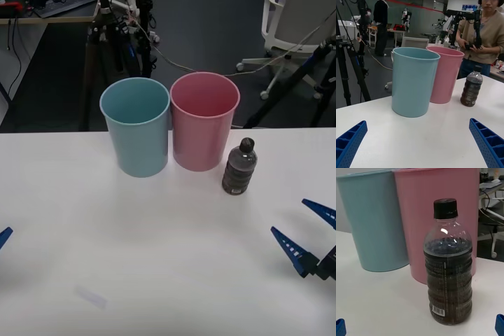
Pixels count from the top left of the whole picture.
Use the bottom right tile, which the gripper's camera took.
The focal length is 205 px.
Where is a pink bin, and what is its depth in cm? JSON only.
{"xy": [417, 211], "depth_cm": 35.3}
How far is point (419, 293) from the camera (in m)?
0.400
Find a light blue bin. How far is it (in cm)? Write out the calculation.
Location: (372, 220)
Opposite edges: (364, 173), (381, 271)
Apparent size = √((381 − 364)² + (271 − 173)²) = 99 px
True size ≈ 21.8 cm
Depth = focal length × true size / apparent size = 205 × 21.8 / 99 = 45.1 cm
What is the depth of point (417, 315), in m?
0.343
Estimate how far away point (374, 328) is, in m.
0.327
